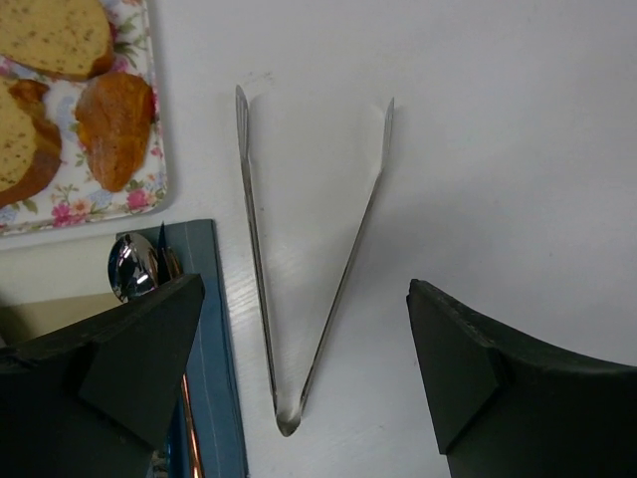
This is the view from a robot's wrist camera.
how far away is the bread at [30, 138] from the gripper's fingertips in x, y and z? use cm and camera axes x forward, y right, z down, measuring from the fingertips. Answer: (15.2, -21.9, -9.8)
